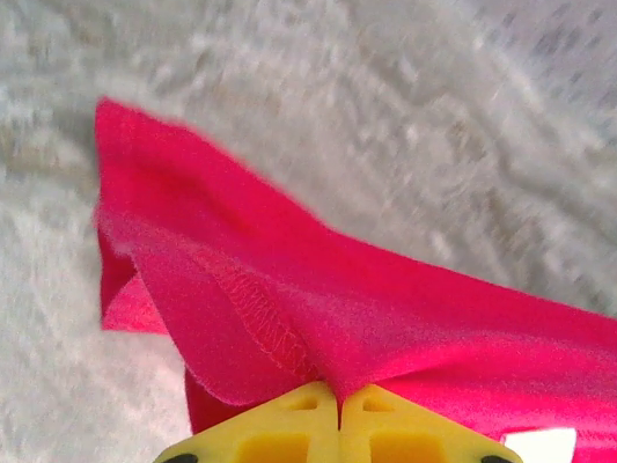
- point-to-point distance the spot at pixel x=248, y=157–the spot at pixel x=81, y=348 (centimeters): 17.9
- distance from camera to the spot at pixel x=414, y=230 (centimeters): 41.4
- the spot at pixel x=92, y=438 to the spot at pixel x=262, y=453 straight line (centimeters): 26.6
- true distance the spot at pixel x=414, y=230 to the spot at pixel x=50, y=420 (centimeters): 31.0
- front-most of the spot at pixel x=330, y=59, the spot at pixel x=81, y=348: spot at pixel x=81, y=348
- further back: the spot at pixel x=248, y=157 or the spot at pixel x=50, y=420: spot at pixel x=248, y=157
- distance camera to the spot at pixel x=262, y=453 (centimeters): 7.2
